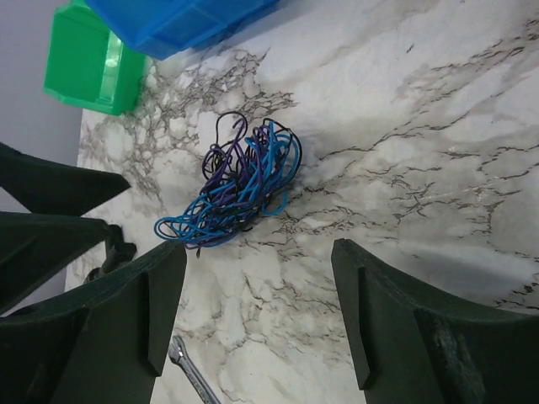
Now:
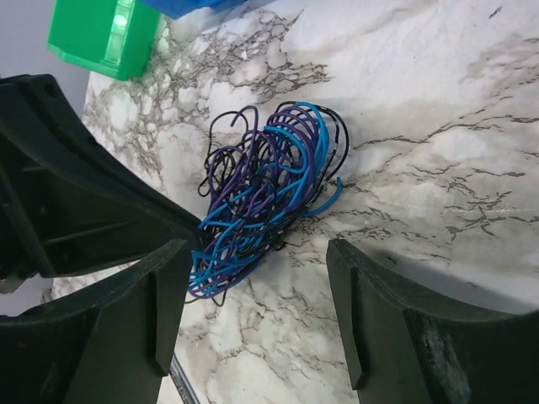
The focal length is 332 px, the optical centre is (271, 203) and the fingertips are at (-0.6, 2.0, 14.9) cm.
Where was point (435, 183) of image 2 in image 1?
[382, 181]
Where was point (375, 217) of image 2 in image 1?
[341, 213]
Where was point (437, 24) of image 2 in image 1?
[371, 58]
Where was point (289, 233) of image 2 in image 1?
[275, 234]
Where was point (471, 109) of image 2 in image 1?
[401, 122]
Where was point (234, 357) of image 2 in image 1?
[240, 347]
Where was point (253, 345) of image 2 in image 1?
[255, 334]
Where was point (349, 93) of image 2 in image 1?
[312, 114]
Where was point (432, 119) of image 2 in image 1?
[375, 131]
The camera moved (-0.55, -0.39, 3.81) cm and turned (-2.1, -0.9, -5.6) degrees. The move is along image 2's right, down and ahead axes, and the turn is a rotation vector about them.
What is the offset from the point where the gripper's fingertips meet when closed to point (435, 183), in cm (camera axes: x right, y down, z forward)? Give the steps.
Match in image 1: (382, 181)
Lens distortion: small
Corrected for the turn = (382, 181) rotated by (2.1, 0.9, 5.6) degrees = (390, 180)
Shift in x = 390 - 435 = -45 px
Pixels from centre = 390 - 271 = 119 px
Depth = (focal length * move right - pixels from centre * move ahead) / shift = (332 * (-0.55) - 119 * 3.81) / (-45) = (-182.6 - 453.39) / (-45) = -635.99 / (-45) = 14.1 cm
Right of the camera = (x - centre x) * depth / focal length = (435 - 271) * 14.1 / 332 = 7.0 cm
Down from the camera = (y - centre y) * depth / focal length = (183 - 203) * 14.1 / 332 = -0.8 cm
From the fingertips = (right, down, depth) - fingertips = (7.0, -0.8, 14.1) - (-0.6, 2.0, 14.9) = (7.6, -2.8, -0.8) cm
Would the fingertips close on that exact spot? no
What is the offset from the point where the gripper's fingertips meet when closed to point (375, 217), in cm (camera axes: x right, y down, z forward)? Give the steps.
Match in image 1: (341, 213)
Lens distortion: small
Corrected for the turn = (341, 213) rotated by (2.1, 0.9, 5.6) degrees = (346, 208)
Shift in x = 346 - 375 = -29 px
Pixels from centre = 346 - 271 = 75 px
Depth = (focal length * move right - pixels from centre * move ahead) / shift = (332 * (-0.55) - 75 * 3.81) / (-29) = (-182.6 - 285.75) / (-29) = -468.35 / (-29) = 16.2 cm
Right of the camera = (x - centre x) * depth / focal length = (375 - 271) * 16.2 / 332 = 5.1 cm
Down from the camera = (y - centre y) * depth / focal length = (217 - 203) * 16.2 / 332 = 0.7 cm
From the fingertips = (right, down, depth) - fingertips = (5.1, 0.7, 16.2) - (-0.6, 2.0, 14.9) = (5.7, -1.3, 1.3) cm
Would the fingertips close on that exact spot? no
